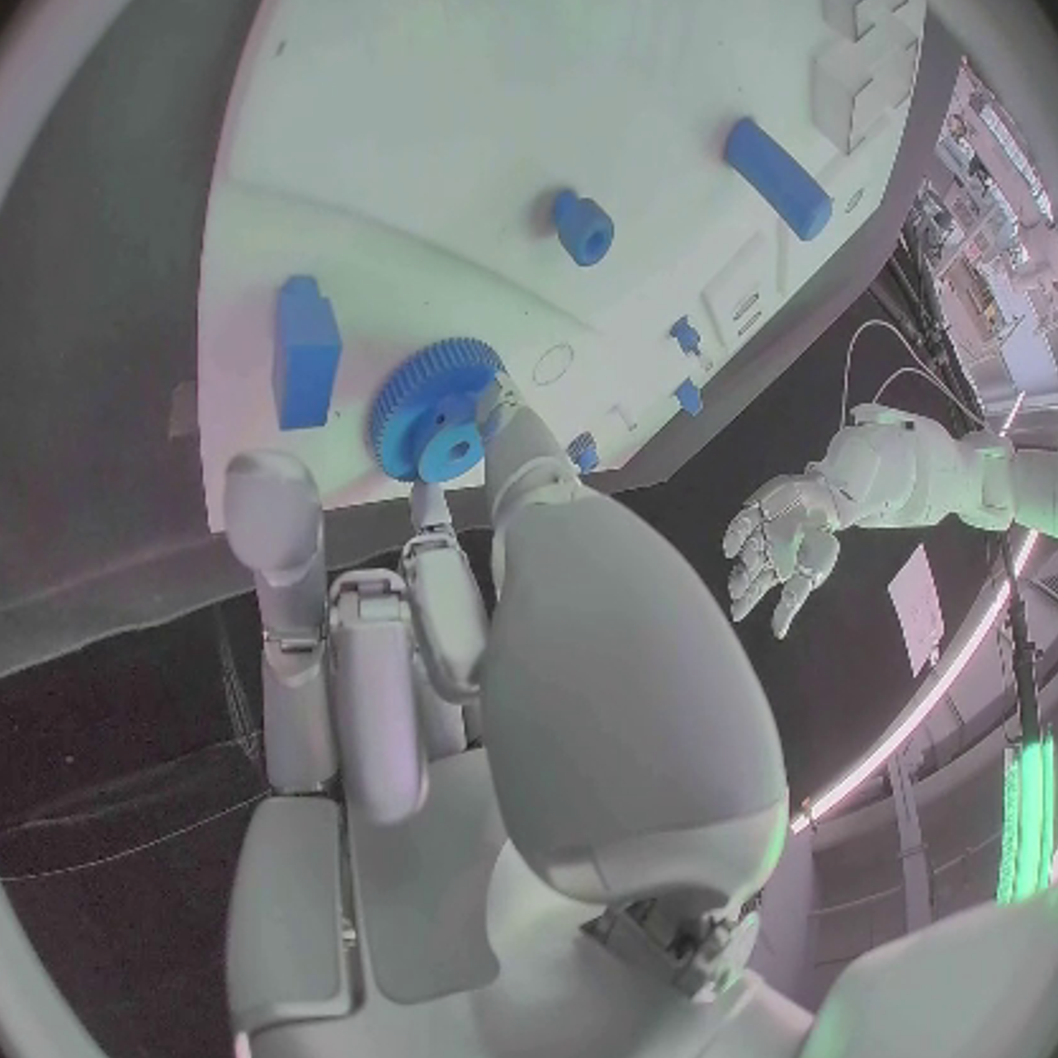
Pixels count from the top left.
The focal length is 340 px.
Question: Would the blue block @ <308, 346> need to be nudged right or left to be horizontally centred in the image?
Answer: right

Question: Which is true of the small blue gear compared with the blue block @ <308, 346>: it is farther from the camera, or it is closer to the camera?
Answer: farther

